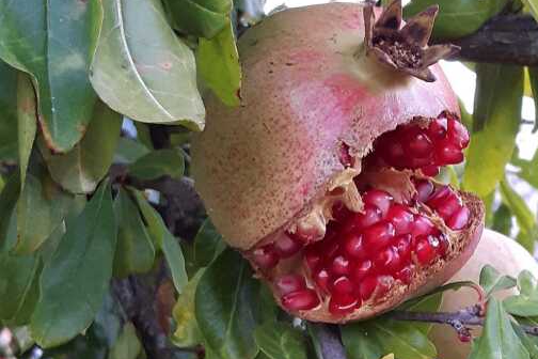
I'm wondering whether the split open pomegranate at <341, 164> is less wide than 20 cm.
yes

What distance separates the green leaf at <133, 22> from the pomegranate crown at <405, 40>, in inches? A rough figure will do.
roughly 3 in

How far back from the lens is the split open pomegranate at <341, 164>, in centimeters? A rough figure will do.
roughly 40 cm

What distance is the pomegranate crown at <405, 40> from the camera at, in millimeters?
roughly 415 mm

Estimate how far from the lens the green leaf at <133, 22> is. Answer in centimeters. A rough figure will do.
roughly 37 cm

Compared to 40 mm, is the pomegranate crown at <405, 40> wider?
no

